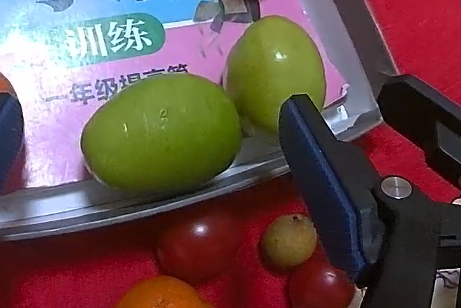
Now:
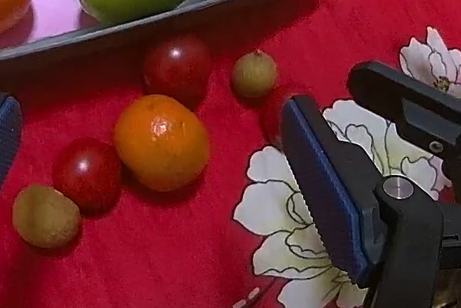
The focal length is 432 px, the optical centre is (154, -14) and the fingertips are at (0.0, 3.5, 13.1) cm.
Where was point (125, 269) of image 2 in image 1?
out of view
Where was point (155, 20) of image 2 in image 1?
[179, 206]
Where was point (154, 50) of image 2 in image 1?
[174, 225]
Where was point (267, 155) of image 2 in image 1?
out of view
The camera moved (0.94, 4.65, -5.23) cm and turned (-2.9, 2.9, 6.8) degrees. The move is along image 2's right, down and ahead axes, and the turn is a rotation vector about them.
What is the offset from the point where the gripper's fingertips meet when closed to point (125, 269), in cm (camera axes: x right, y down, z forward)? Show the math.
Match in image 1: out of view, so can't triangulate
Depth ~ 15.4 cm
Right of the camera ~ -1.2 cm
Down from the camera ~ 12.0 cm
From the fingertips = (right, down, depth) - fingertips = (-1.2, 12.0, 15.4) - (0.0, 3.5, 13.1) = (-1.2, 8.5, 2.3) cm
Would closing now pinch that exact spot? no
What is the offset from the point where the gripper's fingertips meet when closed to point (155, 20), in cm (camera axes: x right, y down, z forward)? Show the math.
Match in image 1: (179, 206)
Lens distortion: too large to triangulate
Depth ~ 17.7 cm
Right of the camera = (x - centre x) * depth / focal length = (155 - 154) * 17.7 / 432 = 0.0 cm
Down from the camera = (y - centre y) * depth / focal length = (20 - (-14)) * 17.7 / 432 = 1.4 cm
From the fingertips = (right, down, depth) - fingertips = (0.0, 1.4, 17.7) - (0.0, 3.5, 13.1) = (0.0, -2.1, 4.6) cm
Would closing now pinch that exact spot? no
